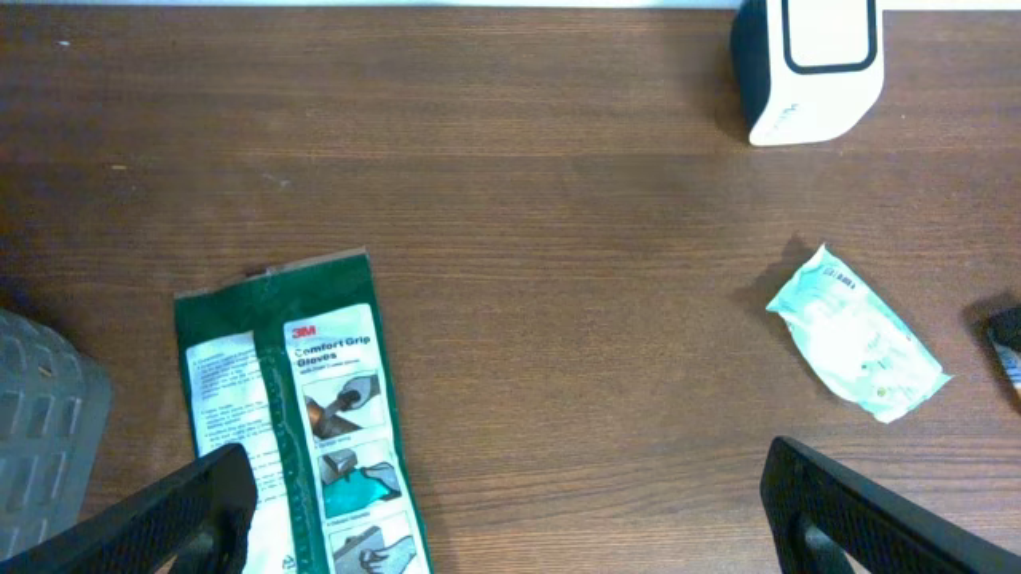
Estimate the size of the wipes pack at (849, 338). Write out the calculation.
Physical span ≈ 12.9 cm
Opposite edges: (790, 280), (917, 406)
Span in pixels = √((917 − 790)² + (406 − 280)²) = 179 px
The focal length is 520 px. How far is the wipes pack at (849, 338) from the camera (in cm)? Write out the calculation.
Depth = focal length × physical span / span in pixels = 520 × 12.9 / 179 = 37.5 cm
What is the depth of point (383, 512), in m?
0.327
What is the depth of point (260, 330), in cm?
36.3
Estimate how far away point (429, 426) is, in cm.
36.1
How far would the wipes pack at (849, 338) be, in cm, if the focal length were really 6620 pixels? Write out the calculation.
Depth = focal length × physical span / span in pixels = 6620 × 12.9 / 179 = 477.1 cm
